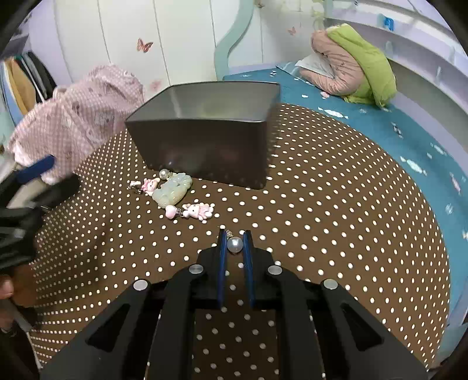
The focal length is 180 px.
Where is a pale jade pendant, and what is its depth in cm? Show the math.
Pixel: (173, 190)
Edge pixels: (157, 204), (190, 176)
Size in the image = √((190 − 157)² + (204 − 176)²) = 43 px
True size ≈ 4.1 cm
Distance = focal length × true size ÷ size in the image = 180 × 4.1 ÷ 43 = 17.2 cm
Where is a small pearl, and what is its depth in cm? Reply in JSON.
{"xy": [235, 245], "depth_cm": 12.6}
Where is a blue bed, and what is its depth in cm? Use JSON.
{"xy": [380, 123], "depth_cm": 72.0}
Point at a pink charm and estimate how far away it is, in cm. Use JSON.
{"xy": [151, 184], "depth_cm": 17.5}
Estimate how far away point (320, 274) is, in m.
0.108
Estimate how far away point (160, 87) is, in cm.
114.5
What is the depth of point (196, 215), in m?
0.146
